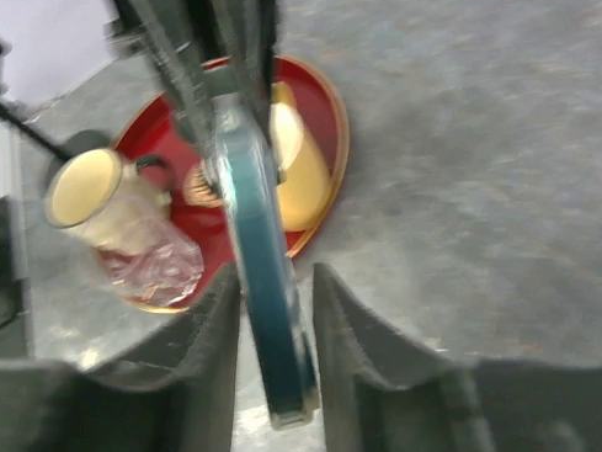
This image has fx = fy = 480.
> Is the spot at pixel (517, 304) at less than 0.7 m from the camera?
Yes.
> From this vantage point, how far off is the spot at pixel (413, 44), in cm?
The spot at pixel (413, 44) sits about 48.9 cm away.
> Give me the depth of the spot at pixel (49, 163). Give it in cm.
It's roughly 65.0 cm from the lens.
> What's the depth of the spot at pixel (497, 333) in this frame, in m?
About 0.346 m.
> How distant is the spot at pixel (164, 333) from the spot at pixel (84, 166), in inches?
Around 17.0 in.
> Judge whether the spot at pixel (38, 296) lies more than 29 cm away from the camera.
Yes.
